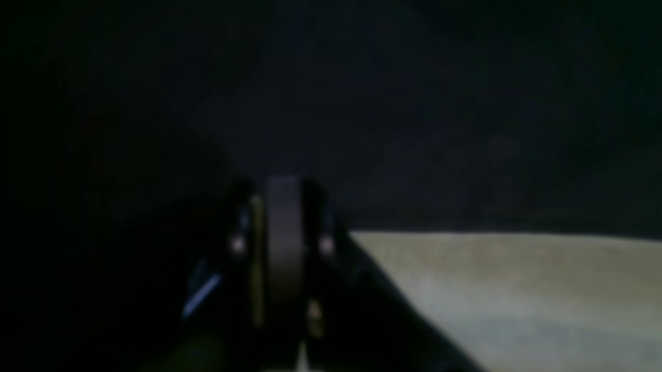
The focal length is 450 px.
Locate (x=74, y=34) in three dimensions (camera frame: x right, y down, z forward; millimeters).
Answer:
(-67, -39, 113)

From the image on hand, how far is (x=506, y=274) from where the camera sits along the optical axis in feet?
0.48

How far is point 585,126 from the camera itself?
167 millimetres

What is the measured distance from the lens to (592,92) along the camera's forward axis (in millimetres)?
171

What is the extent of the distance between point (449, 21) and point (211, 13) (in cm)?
7.6

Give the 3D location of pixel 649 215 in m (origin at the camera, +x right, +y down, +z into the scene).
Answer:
(0.109, 0.011, 0.170)

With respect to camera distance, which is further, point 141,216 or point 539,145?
point 539,145

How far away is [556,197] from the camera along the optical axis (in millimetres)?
158

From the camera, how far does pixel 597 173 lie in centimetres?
16.5

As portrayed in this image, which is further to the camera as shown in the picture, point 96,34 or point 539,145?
point 539,145

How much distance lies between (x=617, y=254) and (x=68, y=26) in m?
0.18

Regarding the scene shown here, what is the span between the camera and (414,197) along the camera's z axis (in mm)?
140

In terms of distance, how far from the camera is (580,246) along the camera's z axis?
0.16m

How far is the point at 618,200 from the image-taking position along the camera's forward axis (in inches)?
6.57

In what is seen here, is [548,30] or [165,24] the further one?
[548,30]

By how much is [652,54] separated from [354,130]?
4.82 inches

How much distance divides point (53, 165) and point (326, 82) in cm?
7.8

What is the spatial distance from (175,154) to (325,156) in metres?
0.04

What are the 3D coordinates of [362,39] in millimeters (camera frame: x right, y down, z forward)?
(9, -44, 142)

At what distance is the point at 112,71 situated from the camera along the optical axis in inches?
4.51

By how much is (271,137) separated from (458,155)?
2.34 inches
